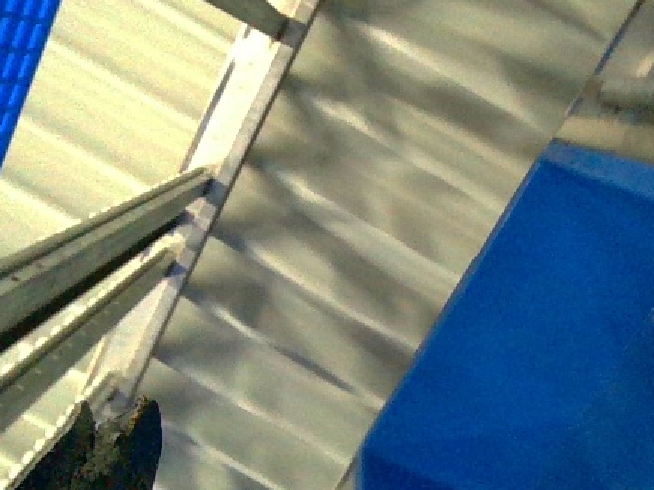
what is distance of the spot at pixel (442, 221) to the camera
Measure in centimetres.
112.0cm.
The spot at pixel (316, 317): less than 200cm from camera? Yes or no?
Yes.
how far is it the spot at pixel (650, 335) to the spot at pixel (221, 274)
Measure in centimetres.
85.7cm.
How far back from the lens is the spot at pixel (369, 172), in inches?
44.3in.
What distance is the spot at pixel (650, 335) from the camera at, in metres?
0.494m.
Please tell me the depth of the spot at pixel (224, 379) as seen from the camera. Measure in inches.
48.8in.
